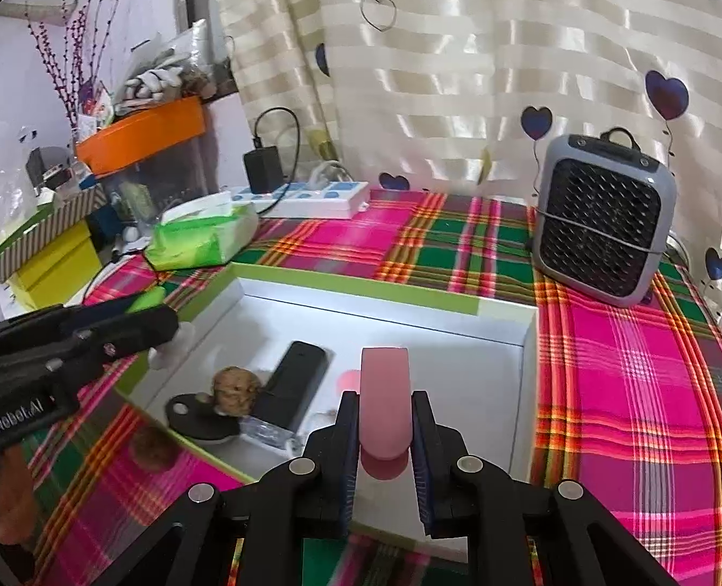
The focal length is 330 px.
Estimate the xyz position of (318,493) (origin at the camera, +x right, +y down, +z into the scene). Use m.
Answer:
(-0.011, 0.048, 0.069)

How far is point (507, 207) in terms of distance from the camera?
404 mm

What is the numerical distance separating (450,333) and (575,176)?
15.8 cm

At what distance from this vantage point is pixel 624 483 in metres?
0.113

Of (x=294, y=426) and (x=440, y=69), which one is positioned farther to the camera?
(x=440, y=69)

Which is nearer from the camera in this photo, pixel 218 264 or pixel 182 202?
pixel 218 264

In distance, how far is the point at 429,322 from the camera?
0.223 meters

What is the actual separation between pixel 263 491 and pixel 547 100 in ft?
1.422

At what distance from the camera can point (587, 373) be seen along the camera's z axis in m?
0.178

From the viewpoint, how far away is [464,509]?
0.061 metres

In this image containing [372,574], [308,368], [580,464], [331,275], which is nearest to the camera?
[372,574]

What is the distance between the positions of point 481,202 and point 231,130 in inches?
18.14

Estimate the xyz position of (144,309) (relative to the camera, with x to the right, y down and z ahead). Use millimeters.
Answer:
(-99, 6, 128)

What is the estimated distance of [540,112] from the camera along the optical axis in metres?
0.309

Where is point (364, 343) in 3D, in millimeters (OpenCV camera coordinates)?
(2, 35, 226)

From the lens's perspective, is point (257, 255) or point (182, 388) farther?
point (257, 255)

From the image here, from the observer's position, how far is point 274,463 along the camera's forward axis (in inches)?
6.25

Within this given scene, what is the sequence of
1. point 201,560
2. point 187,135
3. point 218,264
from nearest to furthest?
point 201,560, point 218,264, point 187,135

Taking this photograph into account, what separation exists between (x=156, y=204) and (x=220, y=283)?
0.375m

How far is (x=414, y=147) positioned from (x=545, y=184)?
231 millimetres

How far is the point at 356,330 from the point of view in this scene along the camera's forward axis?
0.237m

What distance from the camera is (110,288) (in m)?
0.358

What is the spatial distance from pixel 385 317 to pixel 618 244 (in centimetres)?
19.3
